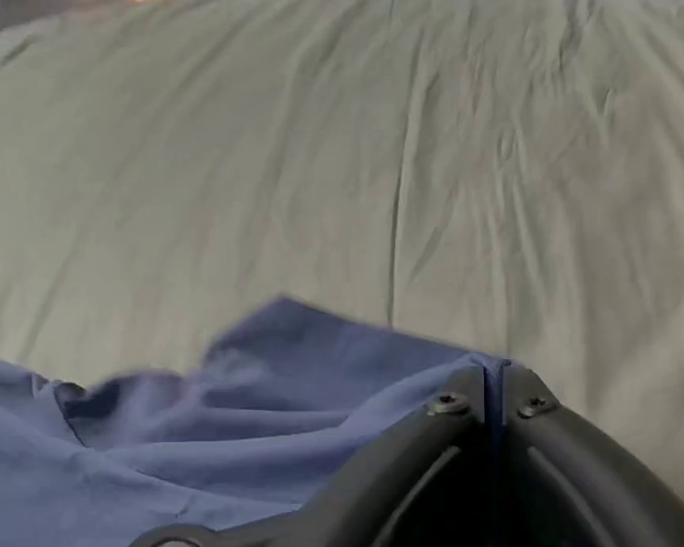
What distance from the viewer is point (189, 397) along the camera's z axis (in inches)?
9.29

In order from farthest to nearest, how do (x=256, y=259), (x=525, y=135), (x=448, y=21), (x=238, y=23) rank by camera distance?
1. (x=238, y=23)
2. (x=448, y=21)
3. (x=525, y=135)
4. (x=256, y=259)

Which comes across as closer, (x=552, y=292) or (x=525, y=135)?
(x=552, y=292)

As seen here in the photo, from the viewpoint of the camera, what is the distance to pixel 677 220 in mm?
256

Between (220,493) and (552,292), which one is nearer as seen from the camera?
(220,493)

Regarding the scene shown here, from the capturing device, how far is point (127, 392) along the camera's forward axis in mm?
246

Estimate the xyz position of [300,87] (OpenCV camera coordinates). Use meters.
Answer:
(-0.048, -0.178, 0.425)

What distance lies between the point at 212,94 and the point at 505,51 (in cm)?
31.9

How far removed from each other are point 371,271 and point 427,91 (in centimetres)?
20.6

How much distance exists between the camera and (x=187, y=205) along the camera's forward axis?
0.347 meters

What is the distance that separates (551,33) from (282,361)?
46.9 centimetres

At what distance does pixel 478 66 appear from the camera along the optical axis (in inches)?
16.07

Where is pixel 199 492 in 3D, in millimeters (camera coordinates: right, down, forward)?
(-74, 104, 203)

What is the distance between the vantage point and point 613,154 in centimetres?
30.5

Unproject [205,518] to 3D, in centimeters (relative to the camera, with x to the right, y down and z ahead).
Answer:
(-7.0, 11.3, 19.3)

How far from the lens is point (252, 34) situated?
0.522 m

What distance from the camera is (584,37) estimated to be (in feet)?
1.407

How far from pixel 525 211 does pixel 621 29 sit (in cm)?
37.3

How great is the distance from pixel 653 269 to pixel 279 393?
0.236 m

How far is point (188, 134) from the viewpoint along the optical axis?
0.404 meters

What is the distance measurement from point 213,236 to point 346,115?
0.523ft

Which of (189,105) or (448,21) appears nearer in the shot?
(189,105)

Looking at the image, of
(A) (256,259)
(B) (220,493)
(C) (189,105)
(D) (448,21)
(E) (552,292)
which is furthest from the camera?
(D) (448,21)
